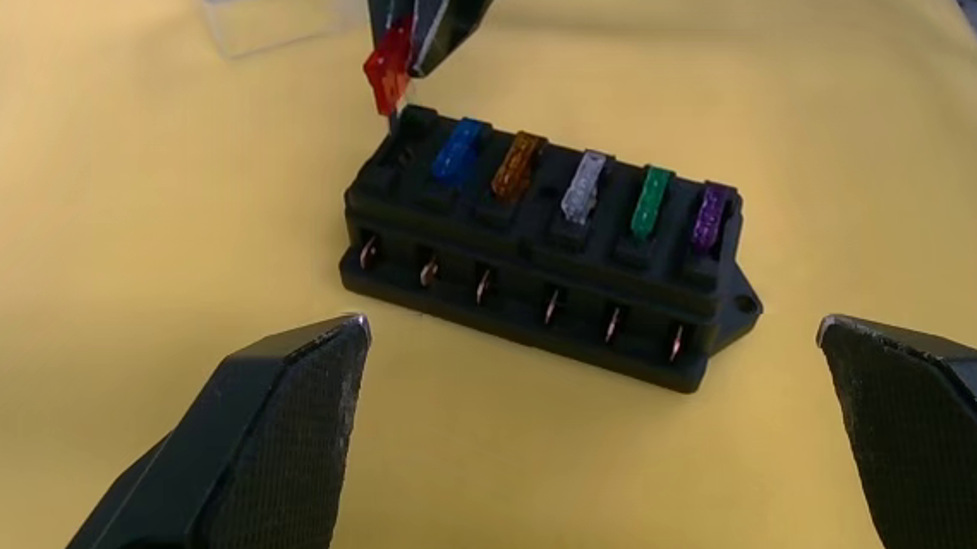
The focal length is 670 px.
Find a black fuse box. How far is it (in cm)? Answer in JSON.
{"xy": [648, 307], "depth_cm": 15.3}
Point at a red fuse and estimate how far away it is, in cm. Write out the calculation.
Location: (388, 64)
Opposite edges: (382, 113), (390, 30)
Span in pixels = sqrt((390 - 382)**2 + (113 - 30)**2) = 83 px
Actual span ~ 1.7 cm
Depth = focal length * actual span / span in pixels = 670 * 1.7 / 83 = 13.7 cm
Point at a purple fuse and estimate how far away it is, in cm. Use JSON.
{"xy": [716, 196], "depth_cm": 15.8}
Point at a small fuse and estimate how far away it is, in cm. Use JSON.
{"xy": [579, 199], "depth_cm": 15.4}
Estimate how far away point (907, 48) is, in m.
0.265
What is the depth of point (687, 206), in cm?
16.1
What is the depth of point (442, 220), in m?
0.158
